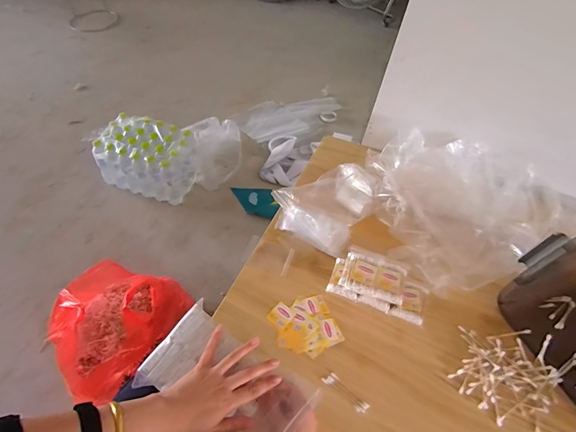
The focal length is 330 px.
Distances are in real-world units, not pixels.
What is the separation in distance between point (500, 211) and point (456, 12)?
0.405 metres

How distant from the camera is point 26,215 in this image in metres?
1.350

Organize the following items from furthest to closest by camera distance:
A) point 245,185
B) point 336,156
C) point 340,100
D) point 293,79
point 293,79 → point 340,100 → point 245,185 → point 336,156

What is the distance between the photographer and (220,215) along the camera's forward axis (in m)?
1.416

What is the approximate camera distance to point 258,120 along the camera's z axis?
1861mm

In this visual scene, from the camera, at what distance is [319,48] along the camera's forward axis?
8.337 feet

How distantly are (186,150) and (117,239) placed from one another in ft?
1.513

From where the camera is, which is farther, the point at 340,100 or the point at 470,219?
the point at 340,100

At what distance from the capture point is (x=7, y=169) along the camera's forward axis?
160.2cm

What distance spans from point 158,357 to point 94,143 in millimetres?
1127

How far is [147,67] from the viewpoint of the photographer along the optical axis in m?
2.015

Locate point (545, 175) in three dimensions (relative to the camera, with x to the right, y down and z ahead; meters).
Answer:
(0.596, -0.093, 0.829)

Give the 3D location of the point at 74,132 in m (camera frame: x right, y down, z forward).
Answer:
(-1.206, -0.468, 1.750)

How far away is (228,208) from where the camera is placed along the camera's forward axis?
56.73 inches

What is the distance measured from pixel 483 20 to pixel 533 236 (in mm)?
428

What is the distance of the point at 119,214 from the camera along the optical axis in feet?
4.606

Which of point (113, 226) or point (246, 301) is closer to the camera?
point (246, 301)

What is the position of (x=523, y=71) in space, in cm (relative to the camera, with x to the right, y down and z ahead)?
(48.0, -29.9, 73.0)

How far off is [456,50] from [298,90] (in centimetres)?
170.8

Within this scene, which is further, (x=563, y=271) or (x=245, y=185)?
(x=245, y=185)

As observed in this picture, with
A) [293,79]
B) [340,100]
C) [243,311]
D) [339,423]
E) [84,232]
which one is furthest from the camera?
[293,79]

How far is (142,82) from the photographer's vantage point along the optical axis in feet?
6.370

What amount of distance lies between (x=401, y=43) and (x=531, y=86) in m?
0.289
